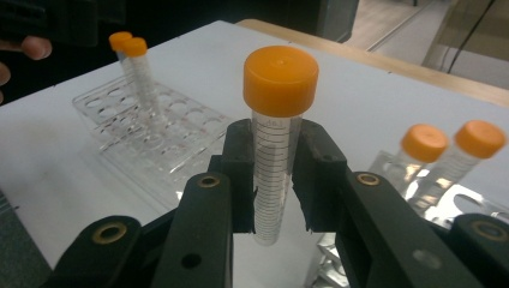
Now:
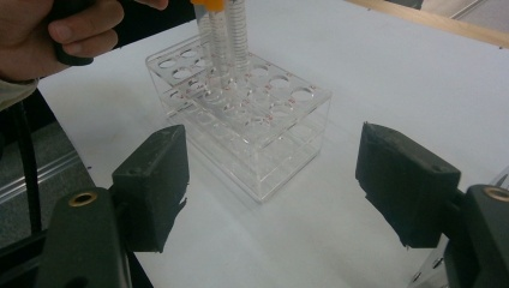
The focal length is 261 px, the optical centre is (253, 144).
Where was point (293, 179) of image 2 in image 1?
hidden
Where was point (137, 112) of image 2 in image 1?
[70, 148]
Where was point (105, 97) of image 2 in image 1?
[36, 136]
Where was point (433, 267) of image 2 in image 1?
[322, 255]
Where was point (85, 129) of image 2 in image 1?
[13, 169]
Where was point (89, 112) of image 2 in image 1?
[18, 152]
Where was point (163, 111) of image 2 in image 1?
[97, 145]
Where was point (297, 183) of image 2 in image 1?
hidden
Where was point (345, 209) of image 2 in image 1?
hidden
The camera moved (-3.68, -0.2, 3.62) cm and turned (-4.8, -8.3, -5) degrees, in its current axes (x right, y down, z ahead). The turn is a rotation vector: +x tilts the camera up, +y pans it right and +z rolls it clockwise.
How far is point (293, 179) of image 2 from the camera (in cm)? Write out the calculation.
In image 1: hidden, so can't triangulate
Depth: about 23.1 cm
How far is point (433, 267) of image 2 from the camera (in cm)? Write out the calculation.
In image 1: (322, 255)
Lens distortion: small
With the camera's turn undone = (322, 255) rotated by (4.8, 8.3, 5) degrees = (352, 242)
Disparity in x = 352 - 433 = -81 px
Pixels from centre = 352 - 253 = 99 px
Depth = (focal length * move right - pixels from centre * move ahead) / disparity = (261 * (-3.68) - 99 * 3.62) / (-81) = (-960.48 - 358.38) / (-81) = -1318.86 / (-81) = 16.3 cm
